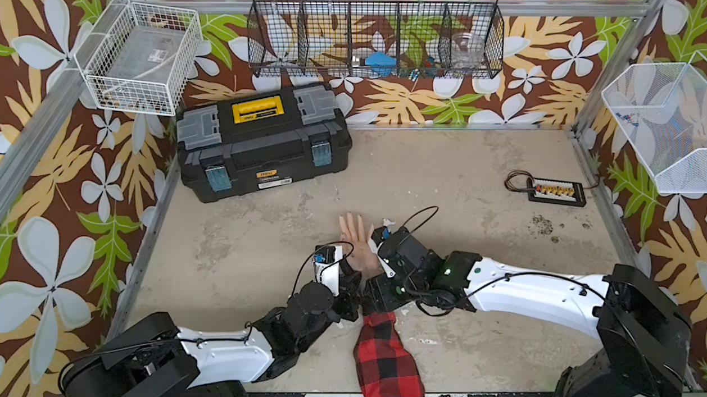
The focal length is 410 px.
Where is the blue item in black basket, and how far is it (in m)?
(382, 64), 0.958 m
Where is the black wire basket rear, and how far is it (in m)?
(313, 32), 0.995 m
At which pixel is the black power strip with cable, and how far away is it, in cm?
(557, 192), 107.0 cm
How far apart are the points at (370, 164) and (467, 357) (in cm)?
54.4
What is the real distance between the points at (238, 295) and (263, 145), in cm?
34.2
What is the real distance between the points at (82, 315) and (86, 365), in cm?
44.7
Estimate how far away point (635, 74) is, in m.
1.03
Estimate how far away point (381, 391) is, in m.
0.78
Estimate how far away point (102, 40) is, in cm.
81.9
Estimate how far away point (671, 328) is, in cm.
46.8
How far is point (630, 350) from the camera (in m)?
0.43
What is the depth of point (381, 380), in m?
0.78
